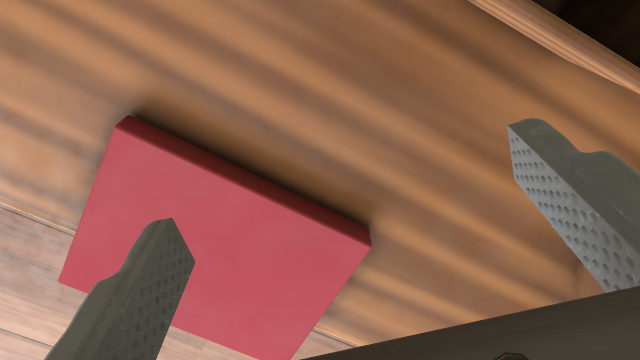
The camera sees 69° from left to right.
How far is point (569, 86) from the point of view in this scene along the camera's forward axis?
0.253 meters

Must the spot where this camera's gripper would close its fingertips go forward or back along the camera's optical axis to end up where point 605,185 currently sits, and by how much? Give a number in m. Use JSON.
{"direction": "back", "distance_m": 0.053}

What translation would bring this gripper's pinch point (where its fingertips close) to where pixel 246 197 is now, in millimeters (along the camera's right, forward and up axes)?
(-48, 110, -4)

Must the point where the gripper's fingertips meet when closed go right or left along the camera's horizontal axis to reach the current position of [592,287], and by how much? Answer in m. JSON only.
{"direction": "right", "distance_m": 0.164}

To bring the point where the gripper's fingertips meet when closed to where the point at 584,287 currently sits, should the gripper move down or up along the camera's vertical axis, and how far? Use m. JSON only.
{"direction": "down", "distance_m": 0.064}

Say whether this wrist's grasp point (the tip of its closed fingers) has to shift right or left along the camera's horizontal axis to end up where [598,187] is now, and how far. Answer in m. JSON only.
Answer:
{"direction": "right", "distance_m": 0.054}

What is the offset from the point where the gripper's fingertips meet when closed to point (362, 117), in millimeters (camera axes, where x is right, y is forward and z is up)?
(18, 109, 41)

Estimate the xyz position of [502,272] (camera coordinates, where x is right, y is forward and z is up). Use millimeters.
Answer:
(122, 310, -62)

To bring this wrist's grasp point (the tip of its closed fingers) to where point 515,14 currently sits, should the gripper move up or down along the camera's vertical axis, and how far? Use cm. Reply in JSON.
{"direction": "up", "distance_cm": 6.2}

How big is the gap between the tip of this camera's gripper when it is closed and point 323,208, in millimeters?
133

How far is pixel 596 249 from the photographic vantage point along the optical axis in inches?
3.87

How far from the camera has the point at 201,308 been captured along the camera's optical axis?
0.983ft

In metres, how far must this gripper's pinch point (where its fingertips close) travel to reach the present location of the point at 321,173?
0.125

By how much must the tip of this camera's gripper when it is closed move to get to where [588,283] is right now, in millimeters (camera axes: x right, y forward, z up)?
(164, 142, -60)

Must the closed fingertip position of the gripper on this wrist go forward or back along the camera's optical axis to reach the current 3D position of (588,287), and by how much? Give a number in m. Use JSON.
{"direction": "forward", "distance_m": 0.143}

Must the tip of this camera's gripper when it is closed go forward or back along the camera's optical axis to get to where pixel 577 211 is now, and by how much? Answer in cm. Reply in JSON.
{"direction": "back", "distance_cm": 4.9}

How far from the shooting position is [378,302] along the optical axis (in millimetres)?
322

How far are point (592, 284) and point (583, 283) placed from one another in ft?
0.042
